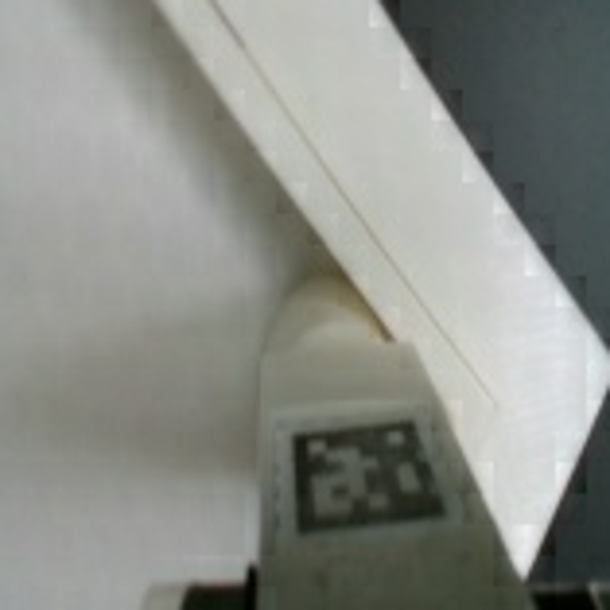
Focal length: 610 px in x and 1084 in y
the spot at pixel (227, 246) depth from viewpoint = 0.15 m
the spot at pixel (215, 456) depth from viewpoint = 0.16 m
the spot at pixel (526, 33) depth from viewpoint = 0.15 m
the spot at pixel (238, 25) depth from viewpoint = 0.12 m
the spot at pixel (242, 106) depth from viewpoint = 0.12 m
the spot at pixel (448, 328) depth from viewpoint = 0.13 m
